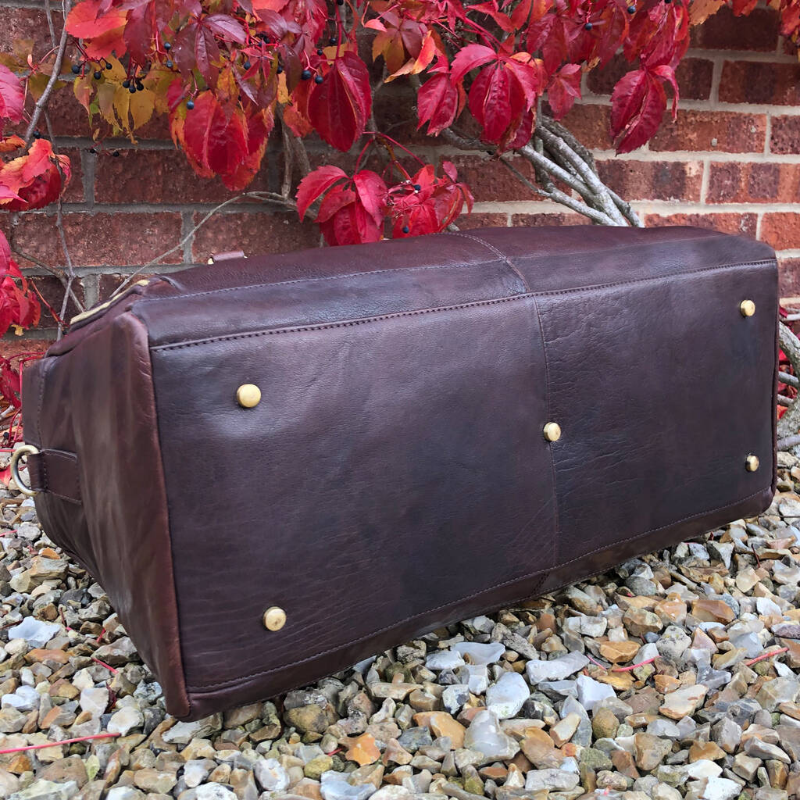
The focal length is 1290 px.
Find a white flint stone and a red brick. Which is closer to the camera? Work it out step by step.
White flint stone: at (555, 668), depth ≈ 103.3 cm
Red brick: at (160, 179), depth ≈ 150.2 cm
Compare the depths: 103.3 < 150.2
Answer: white flint stone
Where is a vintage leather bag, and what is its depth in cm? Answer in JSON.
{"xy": [398, 439], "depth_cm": 94.9}
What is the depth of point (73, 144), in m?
1.462
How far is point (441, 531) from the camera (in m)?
0.977
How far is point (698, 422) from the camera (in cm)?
112.4
